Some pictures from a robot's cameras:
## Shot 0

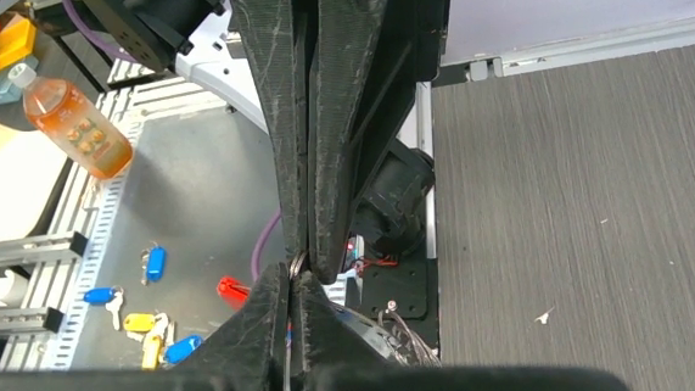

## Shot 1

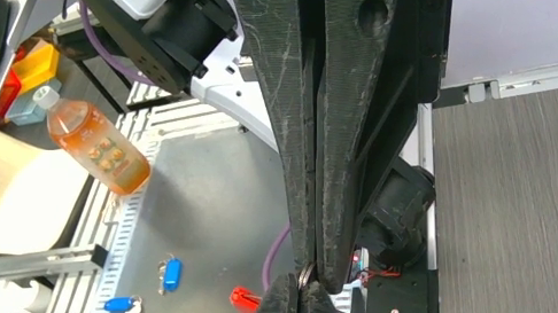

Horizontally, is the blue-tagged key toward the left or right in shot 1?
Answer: left
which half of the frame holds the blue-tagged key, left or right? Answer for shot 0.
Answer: left
